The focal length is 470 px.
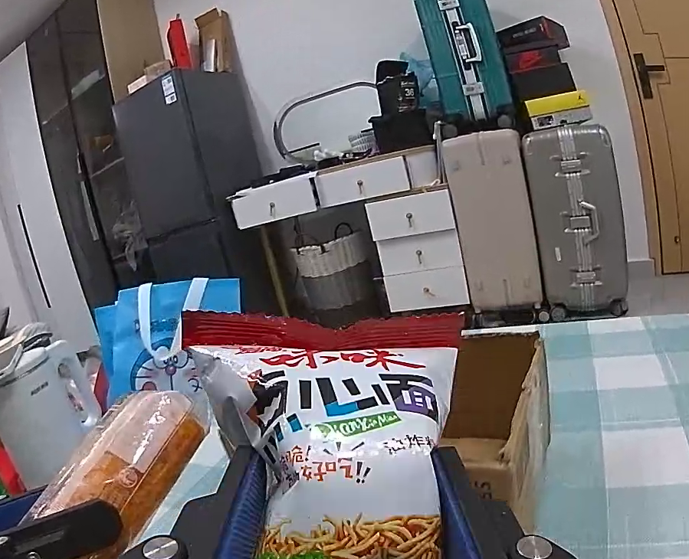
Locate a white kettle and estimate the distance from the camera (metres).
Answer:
(41, 404), 0.643 metres

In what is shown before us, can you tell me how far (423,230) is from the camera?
7.023 ft

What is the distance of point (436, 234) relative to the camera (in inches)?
85.10

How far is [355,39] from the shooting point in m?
2.486

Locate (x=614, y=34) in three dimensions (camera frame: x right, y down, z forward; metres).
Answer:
(1.518, -1.474, 2.118)

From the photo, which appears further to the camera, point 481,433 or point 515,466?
point 481,433

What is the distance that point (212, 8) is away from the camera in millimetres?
2694

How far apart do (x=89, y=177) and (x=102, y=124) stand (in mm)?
382

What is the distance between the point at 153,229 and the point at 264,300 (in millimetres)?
818

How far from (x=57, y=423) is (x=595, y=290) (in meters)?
2.029

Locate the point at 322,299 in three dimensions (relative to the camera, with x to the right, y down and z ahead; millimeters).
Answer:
(-120, 110, 2566)

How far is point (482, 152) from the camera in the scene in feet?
6.397

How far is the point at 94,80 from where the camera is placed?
2648 millimetres

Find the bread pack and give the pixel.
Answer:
(140,465)

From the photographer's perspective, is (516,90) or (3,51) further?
(3,51)

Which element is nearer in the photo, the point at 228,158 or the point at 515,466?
the point at 515,466

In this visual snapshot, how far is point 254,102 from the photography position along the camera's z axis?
2764 mm

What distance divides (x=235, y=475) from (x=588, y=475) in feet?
1.151

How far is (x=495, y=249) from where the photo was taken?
2.056 meters
